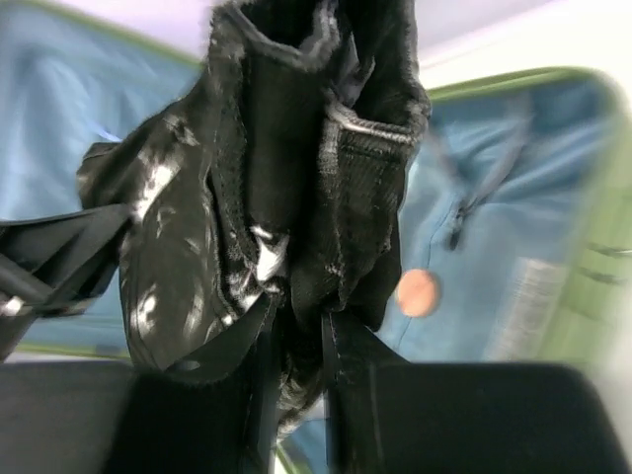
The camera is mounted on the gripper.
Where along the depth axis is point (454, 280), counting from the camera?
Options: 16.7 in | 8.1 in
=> 16.7 in
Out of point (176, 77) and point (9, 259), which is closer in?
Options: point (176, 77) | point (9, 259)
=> point (9, 259)
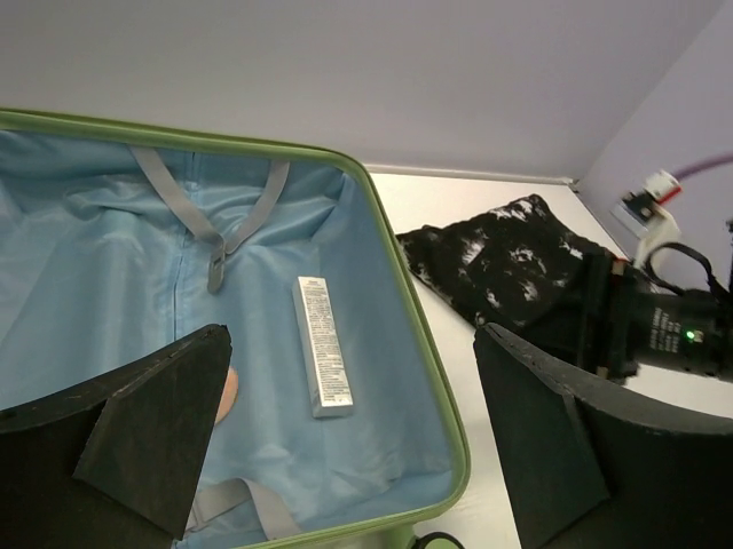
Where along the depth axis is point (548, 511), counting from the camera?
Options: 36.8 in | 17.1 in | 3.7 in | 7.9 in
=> 3.7 in
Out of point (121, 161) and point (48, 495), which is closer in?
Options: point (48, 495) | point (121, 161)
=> point (48, 495)
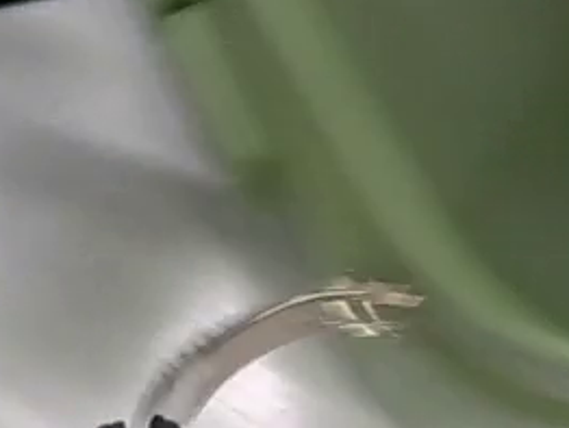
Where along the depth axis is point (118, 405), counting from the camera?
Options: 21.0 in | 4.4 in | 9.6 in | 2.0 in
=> 9.6 in
